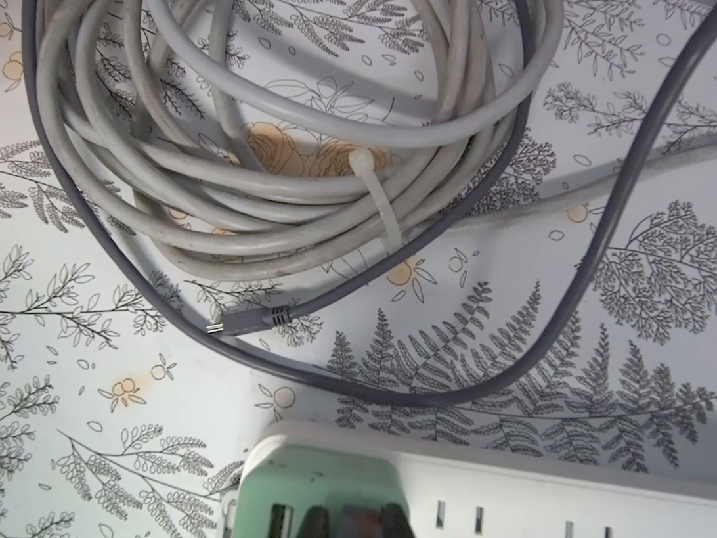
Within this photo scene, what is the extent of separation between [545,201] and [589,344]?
59 mm

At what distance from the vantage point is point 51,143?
0.18 m

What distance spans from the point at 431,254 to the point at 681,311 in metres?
0.11

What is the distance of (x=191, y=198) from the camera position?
0.550 ft

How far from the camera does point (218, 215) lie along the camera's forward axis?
6.70 inches

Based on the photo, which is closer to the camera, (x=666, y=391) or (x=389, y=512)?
(x=389, y=512)

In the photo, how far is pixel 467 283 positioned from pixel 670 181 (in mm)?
102

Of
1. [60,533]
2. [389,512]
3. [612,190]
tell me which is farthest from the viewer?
[612,190]

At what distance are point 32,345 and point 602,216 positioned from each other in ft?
0.81

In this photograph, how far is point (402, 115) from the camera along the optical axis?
7.95 inches

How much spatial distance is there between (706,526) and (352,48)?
21.9cm

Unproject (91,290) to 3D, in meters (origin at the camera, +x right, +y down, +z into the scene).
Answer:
(-0.114, 0.008, 0.184)

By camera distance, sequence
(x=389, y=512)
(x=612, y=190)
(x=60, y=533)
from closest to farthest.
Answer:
(x=389, y=512) < (x=60, y=533) < (x=612, y=190)

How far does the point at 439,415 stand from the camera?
179mm

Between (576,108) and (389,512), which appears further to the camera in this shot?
(576,108)

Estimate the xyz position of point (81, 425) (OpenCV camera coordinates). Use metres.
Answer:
(-0.113, 0.059, 0.174)

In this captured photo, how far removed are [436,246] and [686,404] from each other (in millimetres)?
118

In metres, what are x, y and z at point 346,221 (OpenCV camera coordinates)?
(-0.005, -0.017, 0.173)

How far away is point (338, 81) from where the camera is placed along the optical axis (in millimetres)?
205

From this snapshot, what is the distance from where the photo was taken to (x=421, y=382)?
0.596 feet

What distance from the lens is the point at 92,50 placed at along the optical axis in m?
0.18

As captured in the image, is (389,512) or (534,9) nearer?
(389,512)

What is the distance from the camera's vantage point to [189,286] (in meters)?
0.19
